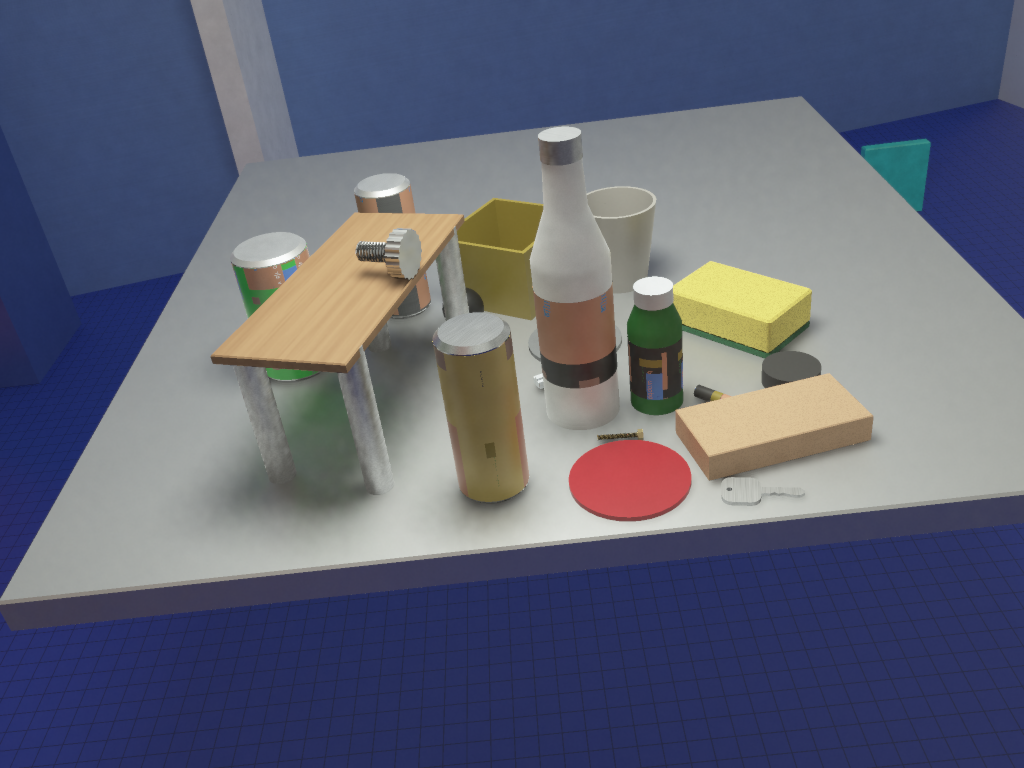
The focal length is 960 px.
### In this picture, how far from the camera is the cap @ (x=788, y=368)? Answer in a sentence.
The range from the camera to the cap @ (x=788, y=368) is 77.2 cm.

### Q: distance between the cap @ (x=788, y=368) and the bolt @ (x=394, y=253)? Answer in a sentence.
The cap @ (x=788, y=368) and the bolt @ (x=394, y=253) sit about 32.8 cm from each other.

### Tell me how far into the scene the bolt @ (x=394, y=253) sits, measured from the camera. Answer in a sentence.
The bolt @ (x=394, y=253) has a depth from the camera of 71.1 cm.

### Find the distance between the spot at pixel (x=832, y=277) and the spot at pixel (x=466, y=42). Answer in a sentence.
The actual distance between the spot at pixel (x=832, y=277) and the spot at pixel (x=466, y=42) is close to 256.4 cm.

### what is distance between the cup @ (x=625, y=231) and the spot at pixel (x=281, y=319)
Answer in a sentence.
The cup @ (x=625, y=231) and the spot at pixel (x=281, y=319) sit about 35.0 cm from each other.

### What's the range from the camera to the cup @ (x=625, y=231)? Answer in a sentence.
Along the camera's viewing axis, the cup @ (x=625, y=231) is 89.6 cm out.

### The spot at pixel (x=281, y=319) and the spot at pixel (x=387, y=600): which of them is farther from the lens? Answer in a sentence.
Of the spot at pixel (x=281, y=319) and the spot at pixel (x=387, y=600), the more distant from the viewpoint is the spot at pixel (x=387, y=600).

